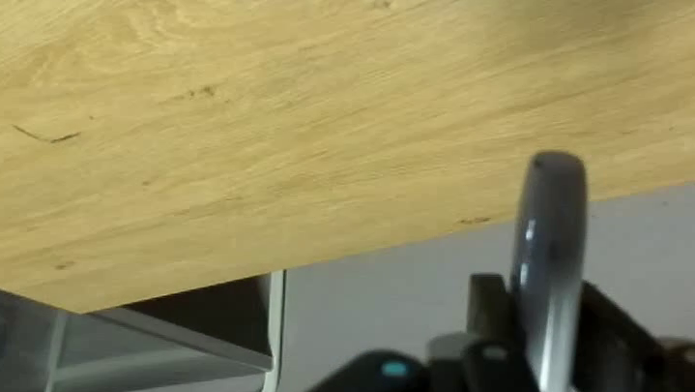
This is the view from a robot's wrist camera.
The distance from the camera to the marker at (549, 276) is fourteen centimetres.
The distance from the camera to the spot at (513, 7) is thirty-five centimetres.
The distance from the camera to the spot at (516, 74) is thirty-nine centimetres.
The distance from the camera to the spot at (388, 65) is thirty-nine centimetres.
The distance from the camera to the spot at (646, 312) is seventy-nine centimetres.
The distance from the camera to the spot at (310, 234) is fifty-nine centimetres.
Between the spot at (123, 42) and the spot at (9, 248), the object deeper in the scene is the spot at (9, 248).
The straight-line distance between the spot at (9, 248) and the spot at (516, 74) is forty-six centimetres.
